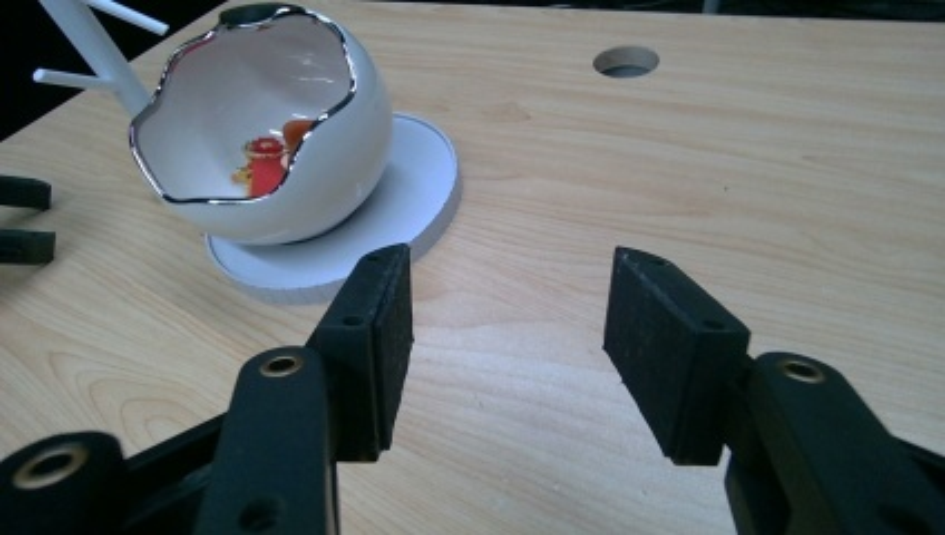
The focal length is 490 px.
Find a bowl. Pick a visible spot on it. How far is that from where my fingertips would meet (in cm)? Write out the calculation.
Where the fingertips would meet: pixel (510, 295), depth ≈ 11.2 cm
Bowl: pixel (261, 128), depth ≈ 31.8 cm
Forward = object depth − fingertip depth = 31.8 − 11.2 = 20.6 cm
Right of the fingertips ≈ -14.7 cm
Down from the fingertips ≈ -9.8 cm
Total distance = √(forward² + right² + down²) = √(20.6² + (-14.7)² + (-9.8)²) = 27.1 cm
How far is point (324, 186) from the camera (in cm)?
23.9
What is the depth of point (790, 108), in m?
0.311
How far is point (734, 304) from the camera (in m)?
0.228
